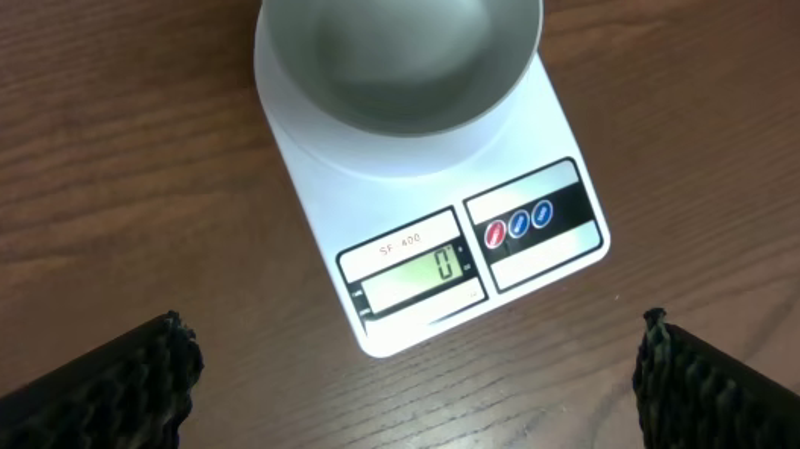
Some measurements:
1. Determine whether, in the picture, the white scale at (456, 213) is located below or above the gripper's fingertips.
above
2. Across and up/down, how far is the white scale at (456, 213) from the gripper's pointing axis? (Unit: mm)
right by 19mm, down by 62mm
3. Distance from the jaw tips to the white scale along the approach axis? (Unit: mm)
159mm
